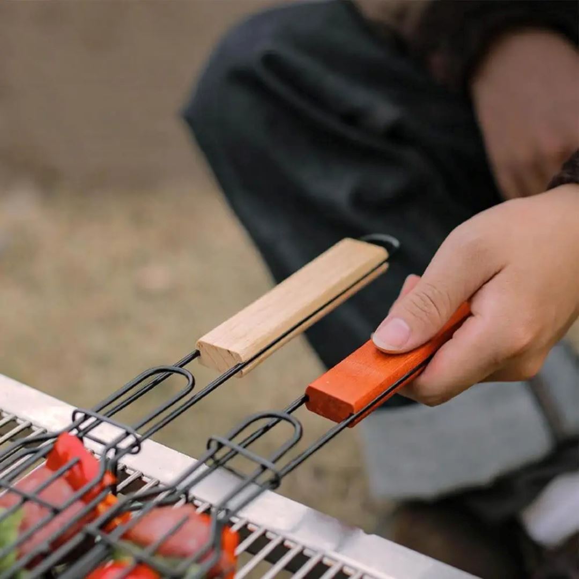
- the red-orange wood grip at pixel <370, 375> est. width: 3 cm
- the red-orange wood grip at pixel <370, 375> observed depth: 57 cm
